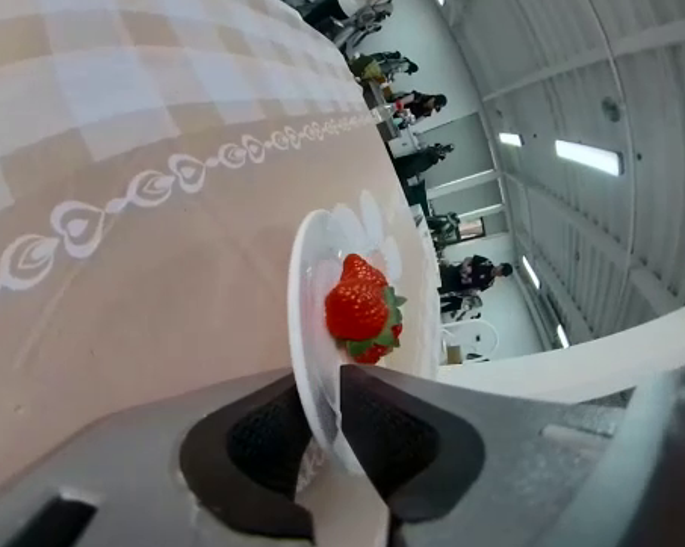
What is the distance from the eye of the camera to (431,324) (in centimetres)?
44.1

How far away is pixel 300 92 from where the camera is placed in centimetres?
18.1

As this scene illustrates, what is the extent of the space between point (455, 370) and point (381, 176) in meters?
1.265

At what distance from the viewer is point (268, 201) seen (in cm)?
12.8

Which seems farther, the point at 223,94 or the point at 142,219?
the point at 223,94

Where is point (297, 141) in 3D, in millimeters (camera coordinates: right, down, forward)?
(-36, -107, 165)

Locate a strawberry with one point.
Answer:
(359, 304)

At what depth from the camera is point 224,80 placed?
10.4cm

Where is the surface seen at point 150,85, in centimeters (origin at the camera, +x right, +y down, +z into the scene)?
(-9.0, -8.7, 6.5)

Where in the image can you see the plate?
(307, 304)

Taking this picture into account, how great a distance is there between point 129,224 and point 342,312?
11.2 cm

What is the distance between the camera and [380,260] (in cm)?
26.7

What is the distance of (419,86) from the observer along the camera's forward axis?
393.2 centimetres

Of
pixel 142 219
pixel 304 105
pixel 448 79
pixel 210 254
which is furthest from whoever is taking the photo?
pixel 448 79

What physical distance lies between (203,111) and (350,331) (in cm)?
15.0

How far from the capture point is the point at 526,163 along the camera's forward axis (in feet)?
11.160

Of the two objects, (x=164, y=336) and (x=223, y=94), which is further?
(x=223, y=94)

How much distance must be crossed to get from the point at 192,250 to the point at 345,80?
0.396 metres

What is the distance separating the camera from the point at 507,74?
2.511m
